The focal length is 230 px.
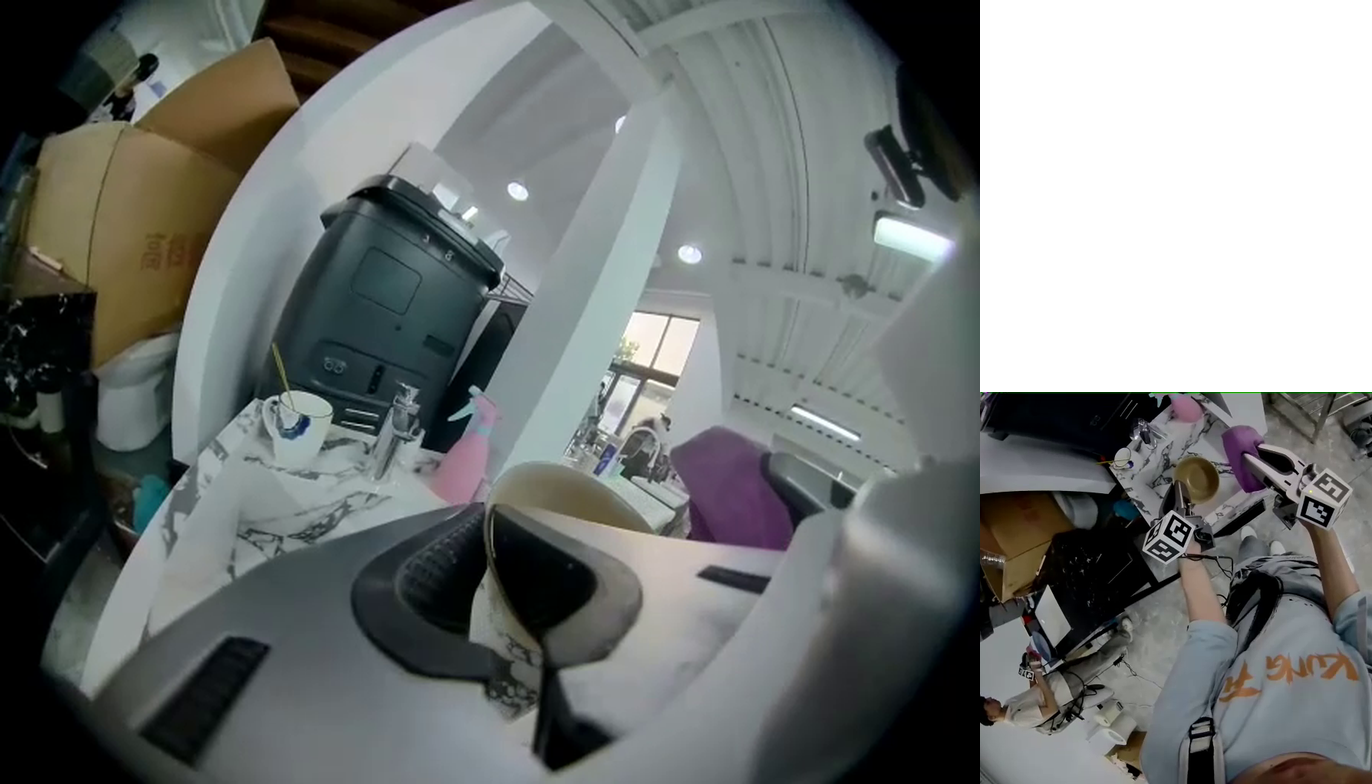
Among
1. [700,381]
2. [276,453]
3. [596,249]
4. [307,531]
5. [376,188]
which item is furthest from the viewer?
[700,381]

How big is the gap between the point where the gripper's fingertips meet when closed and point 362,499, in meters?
0.302

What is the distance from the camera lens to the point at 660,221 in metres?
0.571

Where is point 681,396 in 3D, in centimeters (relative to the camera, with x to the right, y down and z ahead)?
(386.8, 8.0, 386.2)

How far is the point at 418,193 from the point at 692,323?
5909 mm

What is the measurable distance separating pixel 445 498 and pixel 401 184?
2.262 ft

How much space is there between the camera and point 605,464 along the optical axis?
1087 millimetres

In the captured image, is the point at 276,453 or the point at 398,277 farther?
the point at 398,277

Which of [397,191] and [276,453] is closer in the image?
[276,453]

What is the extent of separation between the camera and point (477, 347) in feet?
3.360

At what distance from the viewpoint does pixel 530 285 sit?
5.555 meters

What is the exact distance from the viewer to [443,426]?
3.117 feet

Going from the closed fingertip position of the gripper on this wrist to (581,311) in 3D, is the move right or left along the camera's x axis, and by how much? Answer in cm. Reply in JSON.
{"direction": "right", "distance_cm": 22.5}

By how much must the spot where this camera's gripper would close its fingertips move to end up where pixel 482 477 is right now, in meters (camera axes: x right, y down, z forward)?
(-0.016, 0.113, 0.335)

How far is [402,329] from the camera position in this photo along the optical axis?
0.597m

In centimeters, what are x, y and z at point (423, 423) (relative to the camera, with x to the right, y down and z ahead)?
(-21.4, 10.1, 75.9)

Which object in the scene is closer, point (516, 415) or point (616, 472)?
point (516, 415)

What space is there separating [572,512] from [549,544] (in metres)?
0.075

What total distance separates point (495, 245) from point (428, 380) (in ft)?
17.133

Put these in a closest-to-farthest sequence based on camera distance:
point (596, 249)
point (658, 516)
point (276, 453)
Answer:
point (276, 453) → point (596, 249) → point (658, 516)

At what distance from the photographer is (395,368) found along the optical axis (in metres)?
0.624

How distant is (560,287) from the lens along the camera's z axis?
629mm

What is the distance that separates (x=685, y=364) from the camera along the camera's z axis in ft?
12.874

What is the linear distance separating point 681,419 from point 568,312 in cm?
481.4

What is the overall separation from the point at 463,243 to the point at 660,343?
5729mm

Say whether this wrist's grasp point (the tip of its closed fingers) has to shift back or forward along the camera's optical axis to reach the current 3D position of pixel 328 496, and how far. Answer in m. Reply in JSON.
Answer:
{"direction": "forward", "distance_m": 0.174}

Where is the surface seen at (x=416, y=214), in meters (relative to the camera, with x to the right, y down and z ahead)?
(-0.172, -0.444, 0.475)
